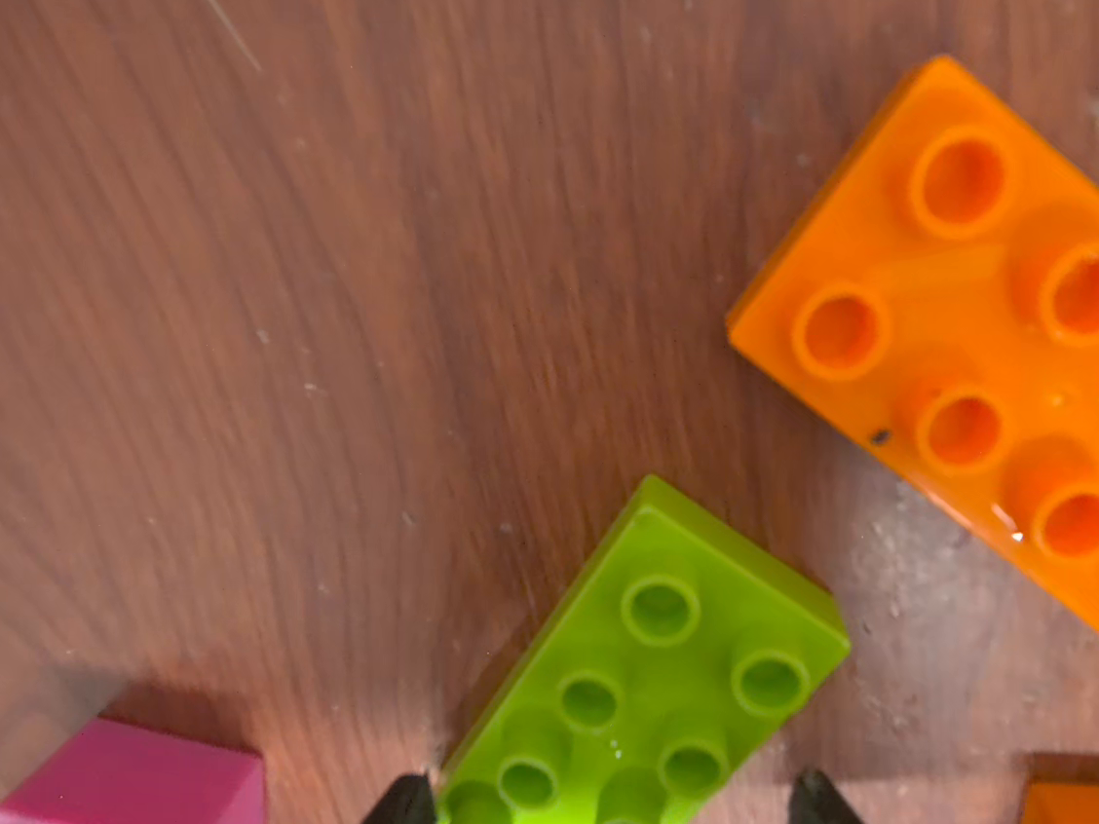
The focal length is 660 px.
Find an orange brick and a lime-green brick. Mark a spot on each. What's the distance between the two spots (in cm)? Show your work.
Orange brick: at (981, 319), depth ≈ 6.7 cm
Lime-green brick: at (695, 640), depth ≈ 8.4 cm
Offset across the image ≈ 4.5 cm
Depth offset = 8.4 - 6.7 = 1.7 cm
Distance = √(offset across the image² + depth offset²) = √(4.5² + 1.7²) = 4.8 cm
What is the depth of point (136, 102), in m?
0.080
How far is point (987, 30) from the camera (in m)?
0.069
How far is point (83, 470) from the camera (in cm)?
9.7
